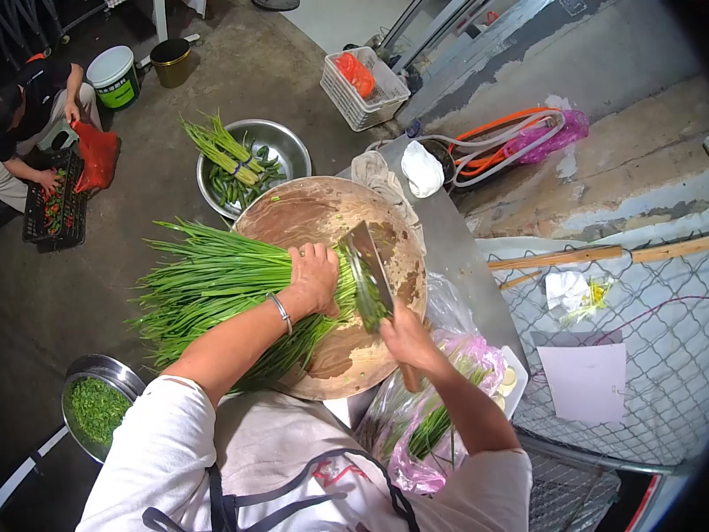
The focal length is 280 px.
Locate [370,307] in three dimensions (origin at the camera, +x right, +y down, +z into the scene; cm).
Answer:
(3.0, 7.4, 49.3)

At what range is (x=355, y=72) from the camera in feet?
4.209

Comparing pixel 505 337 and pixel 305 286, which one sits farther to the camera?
pixel 505 337

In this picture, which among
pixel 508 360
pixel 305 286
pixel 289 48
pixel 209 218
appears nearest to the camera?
pixel 305 286

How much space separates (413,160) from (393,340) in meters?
0.535

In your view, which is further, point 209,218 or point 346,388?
point 209,218

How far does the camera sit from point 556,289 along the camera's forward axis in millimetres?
775

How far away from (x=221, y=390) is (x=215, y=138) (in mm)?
1243

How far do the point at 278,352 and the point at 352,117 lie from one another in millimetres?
1529

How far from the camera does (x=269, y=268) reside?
1.475 feet

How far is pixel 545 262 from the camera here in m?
0.806

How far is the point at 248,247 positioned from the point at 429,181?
1.721ft

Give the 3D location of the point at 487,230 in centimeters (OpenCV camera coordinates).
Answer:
(52.7, -13.5, 98.4)

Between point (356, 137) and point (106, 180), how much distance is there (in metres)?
1.485

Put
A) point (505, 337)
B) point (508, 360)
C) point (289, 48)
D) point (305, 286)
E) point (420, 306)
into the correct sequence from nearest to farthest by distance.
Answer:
point (305, 286), point (420, 306), point (508, 360), point (505, 337), point (289, 48)

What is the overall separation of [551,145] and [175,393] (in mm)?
1445

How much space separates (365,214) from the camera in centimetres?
60.4

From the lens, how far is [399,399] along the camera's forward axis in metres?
0.575

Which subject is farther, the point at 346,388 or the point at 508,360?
the point at 508,360

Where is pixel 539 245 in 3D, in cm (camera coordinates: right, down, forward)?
(63.4, -6.6, 77.6)

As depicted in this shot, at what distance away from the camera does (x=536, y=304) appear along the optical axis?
92.8cm

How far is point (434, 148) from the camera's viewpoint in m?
1.508

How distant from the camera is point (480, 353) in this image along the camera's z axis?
1.890 feet
